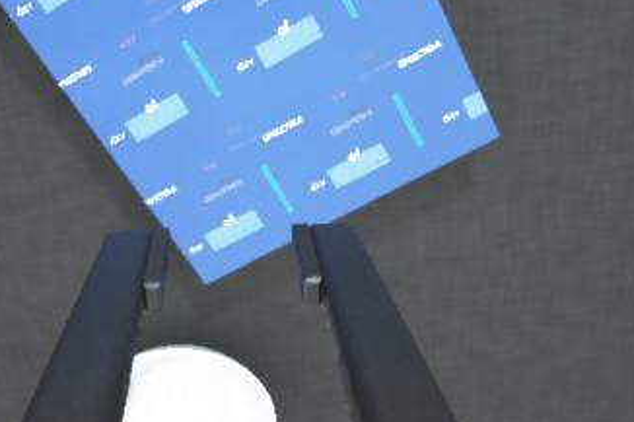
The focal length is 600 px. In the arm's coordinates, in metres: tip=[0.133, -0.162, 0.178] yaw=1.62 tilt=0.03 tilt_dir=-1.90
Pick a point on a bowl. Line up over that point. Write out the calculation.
Bowl: pixel (193, 419)
Where the gripper would land: (235, 19)
Error right in the image ≈ -0.029 m
Error up in the image ≈ -0.242 m
Image right, in the arm's axes = (cos(yaw), sin(yaw)) = (cos(1.62), sin(1.62)) = (-0.049, 0.999)
Image up, in the arm's axes = (-sin(yaw), cos(yaw)) = (-0.999, -0.049)
Move = error right * image right + error up * image up = -0.029 * (-0.049, 0.999) + (-0.242) * (-0.999, -0.049) = (0.243, -0.017) m
Target = tip + move = (0.133, -0.162) + (0.243, -0.017) = (0.376, -0.179) m
Distance to move = sqrt(0.243^2 + (-0.017)^2) = 0.244 m
Lined up before the move (within 0.02 m)? 0.244 >= 0.02, so no
